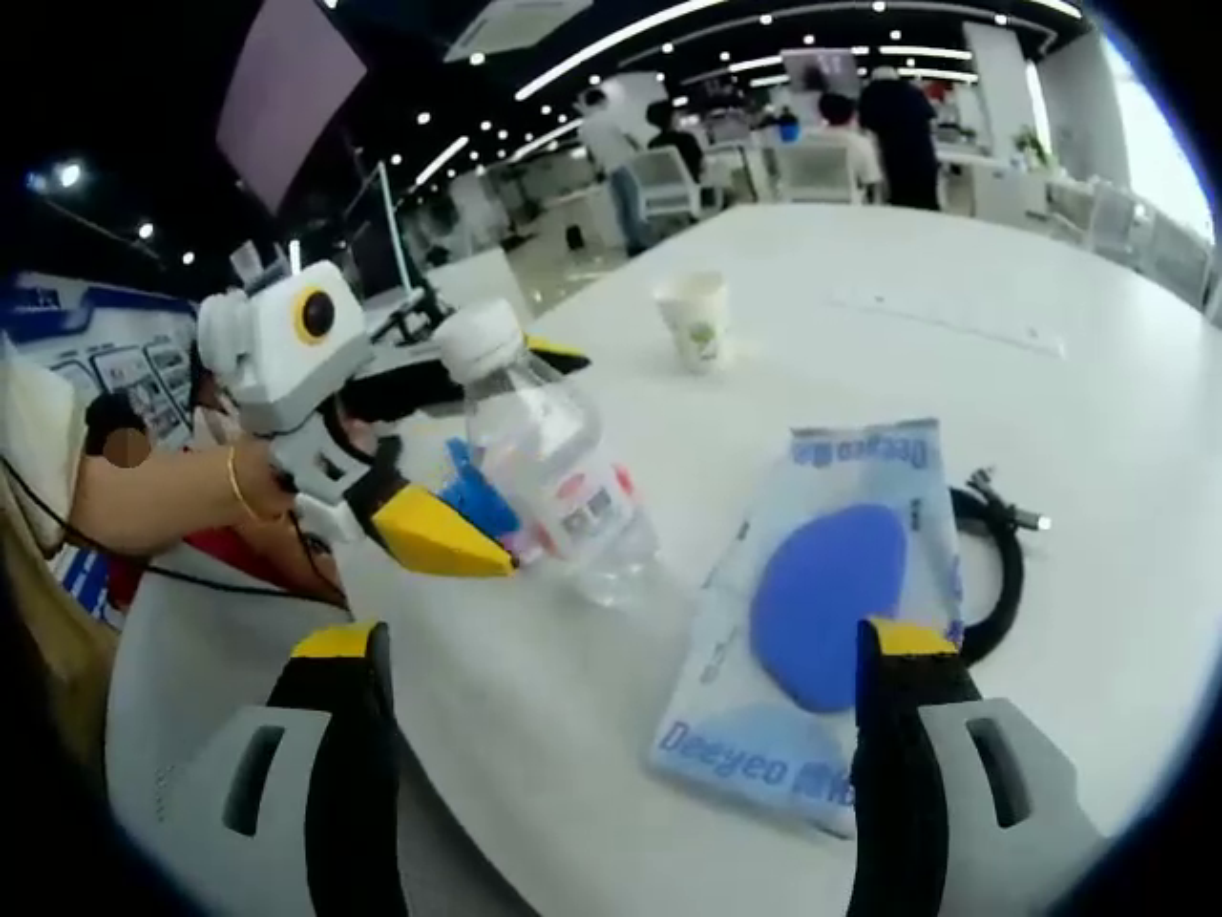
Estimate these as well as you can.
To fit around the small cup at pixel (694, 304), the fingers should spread 5.4 centimeters.
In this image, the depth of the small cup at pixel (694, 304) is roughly 32.4 centimeters.
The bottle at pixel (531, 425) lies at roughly 14.5 centimeters from the camera.
